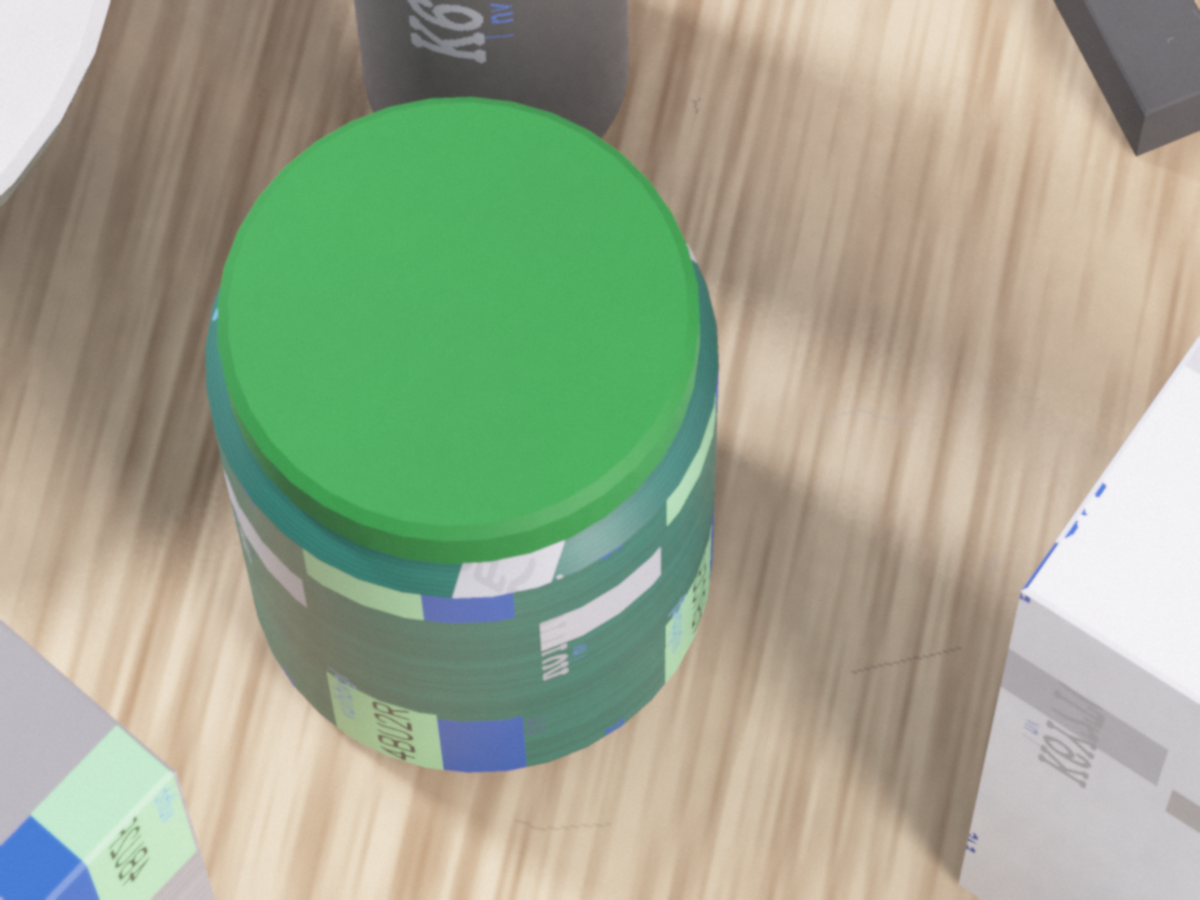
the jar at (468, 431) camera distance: 79.7 cm.
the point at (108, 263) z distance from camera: 94.3 cm.
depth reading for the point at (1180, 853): 80.1 cm.
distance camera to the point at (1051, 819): 82.8 cm.
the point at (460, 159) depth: 81.5 cm.
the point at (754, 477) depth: 92.5 cm.
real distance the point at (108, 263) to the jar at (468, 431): 16.8 cm.
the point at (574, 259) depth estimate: 80.8 cm.
